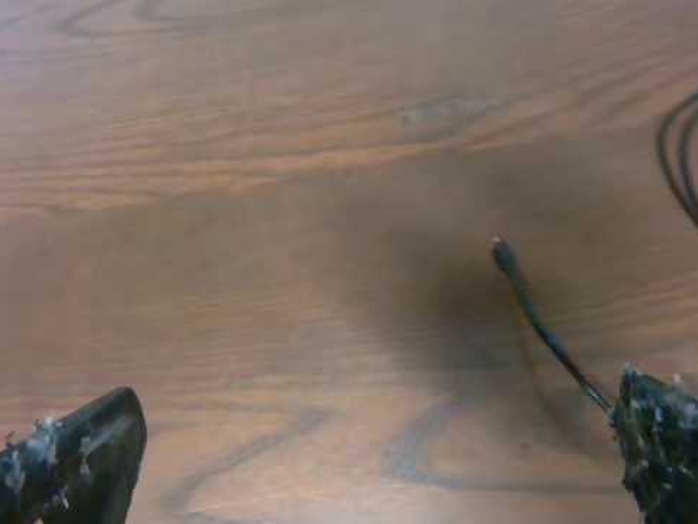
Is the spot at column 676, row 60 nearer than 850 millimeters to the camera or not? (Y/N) Y
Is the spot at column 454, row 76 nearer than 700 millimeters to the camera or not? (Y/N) Y
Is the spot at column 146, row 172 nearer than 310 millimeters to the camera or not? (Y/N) N
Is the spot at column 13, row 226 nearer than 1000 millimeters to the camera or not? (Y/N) Y
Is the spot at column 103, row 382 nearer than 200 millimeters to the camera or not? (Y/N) N
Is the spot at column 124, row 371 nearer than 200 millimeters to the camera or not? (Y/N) N
